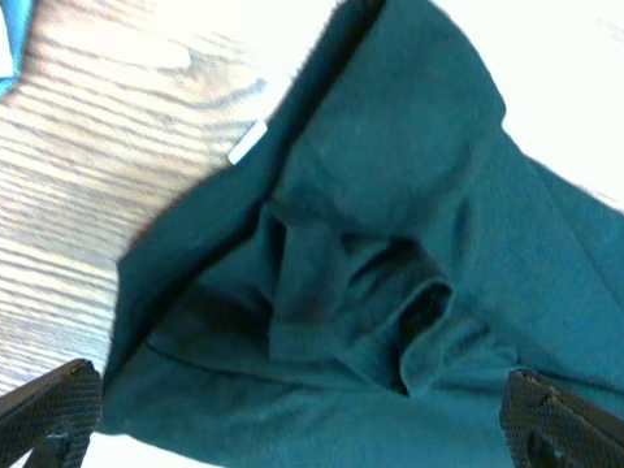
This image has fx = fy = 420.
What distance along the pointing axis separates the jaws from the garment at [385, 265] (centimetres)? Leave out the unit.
13.1
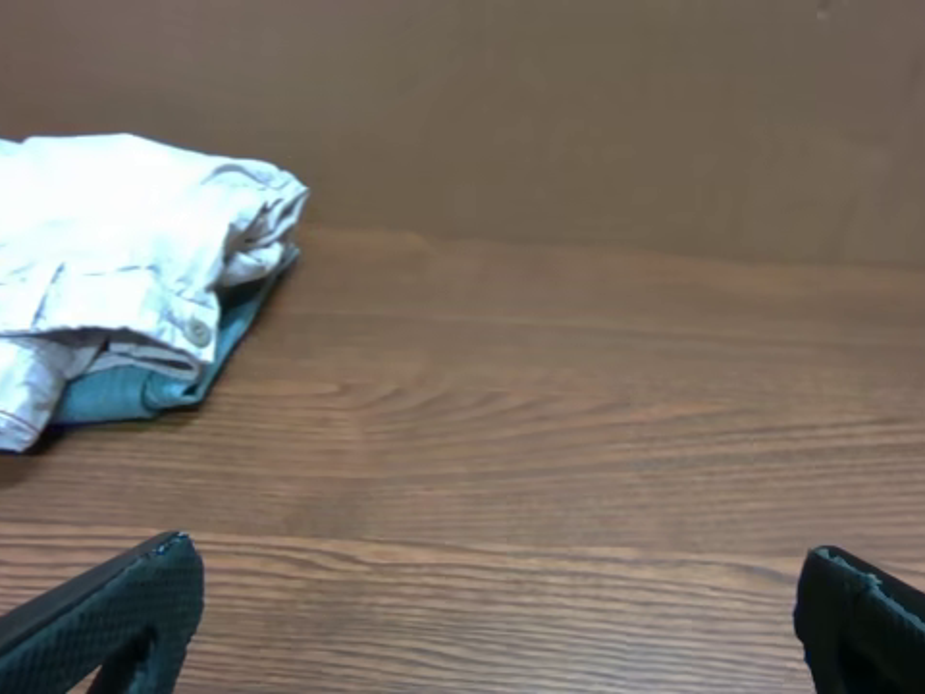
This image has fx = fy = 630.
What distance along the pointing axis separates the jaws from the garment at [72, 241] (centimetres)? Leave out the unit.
26.1
